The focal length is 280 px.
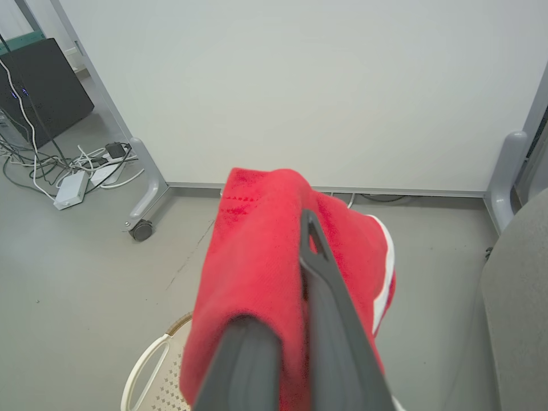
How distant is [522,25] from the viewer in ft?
1.307

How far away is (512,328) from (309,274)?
39.1 cm

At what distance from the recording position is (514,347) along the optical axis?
29.5cm

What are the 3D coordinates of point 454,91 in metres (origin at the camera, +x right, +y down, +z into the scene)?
(0.344, -0.219, 0.498)

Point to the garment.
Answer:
(257,256)

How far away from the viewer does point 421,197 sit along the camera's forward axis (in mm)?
759

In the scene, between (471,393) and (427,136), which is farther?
(427,136)

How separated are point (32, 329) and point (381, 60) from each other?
1010mm

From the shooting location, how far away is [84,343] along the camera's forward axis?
2.125ft

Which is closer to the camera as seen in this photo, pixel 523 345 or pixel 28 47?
pixel 523 345

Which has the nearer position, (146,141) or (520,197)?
(520,197)

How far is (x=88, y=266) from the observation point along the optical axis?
83.2 centimetres

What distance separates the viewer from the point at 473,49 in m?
0.444

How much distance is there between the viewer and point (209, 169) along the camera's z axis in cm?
83.3

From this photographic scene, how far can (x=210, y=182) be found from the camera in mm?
876

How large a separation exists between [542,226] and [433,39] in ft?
1.171

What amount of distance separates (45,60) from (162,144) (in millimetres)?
1514

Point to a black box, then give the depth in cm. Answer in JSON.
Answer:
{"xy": [31, 85], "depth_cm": 161.1}

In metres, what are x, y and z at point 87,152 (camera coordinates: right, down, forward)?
(-0.940, -0.267, 1.460)
